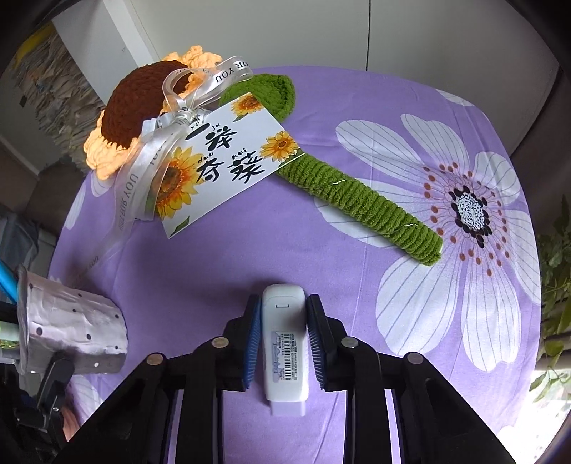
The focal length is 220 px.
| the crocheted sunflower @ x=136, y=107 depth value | 0.15 meters |
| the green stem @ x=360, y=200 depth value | 0.13 meters |
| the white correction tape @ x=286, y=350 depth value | 0.11 meters |
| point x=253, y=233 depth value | 0.15 meters |
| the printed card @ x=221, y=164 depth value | 0.14 meters |
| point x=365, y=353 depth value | 0.07 meters |
